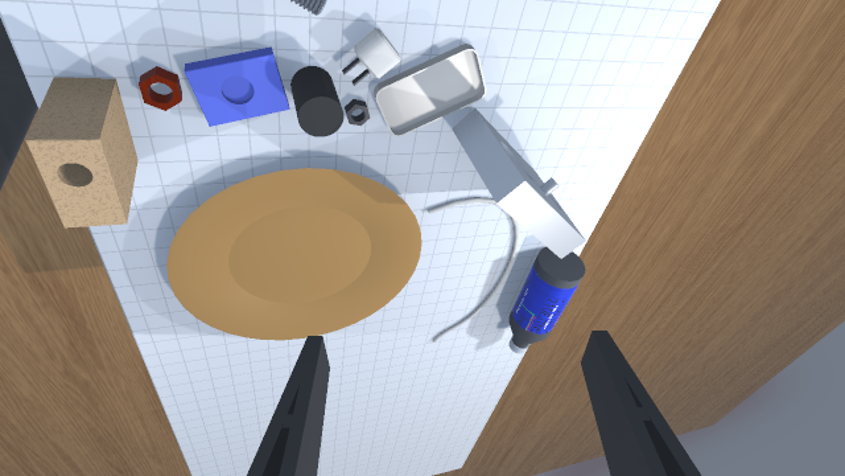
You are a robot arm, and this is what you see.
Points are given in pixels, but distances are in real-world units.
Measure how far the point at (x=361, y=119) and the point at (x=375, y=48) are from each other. ~3 inches
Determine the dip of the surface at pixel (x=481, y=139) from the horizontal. ~90 degrees
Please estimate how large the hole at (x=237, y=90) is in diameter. ~1 inch
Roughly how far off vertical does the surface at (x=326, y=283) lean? ~90 degrees
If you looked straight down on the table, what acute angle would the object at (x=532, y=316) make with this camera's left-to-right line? ~80 degrees
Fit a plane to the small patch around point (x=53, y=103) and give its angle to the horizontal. ~90 degrees
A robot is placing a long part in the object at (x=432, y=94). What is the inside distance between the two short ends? ~4 inches
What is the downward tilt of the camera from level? ~41 degrees
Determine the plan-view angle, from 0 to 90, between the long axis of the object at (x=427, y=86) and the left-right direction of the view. ~18 degrees
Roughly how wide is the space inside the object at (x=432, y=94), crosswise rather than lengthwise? ~2 inches
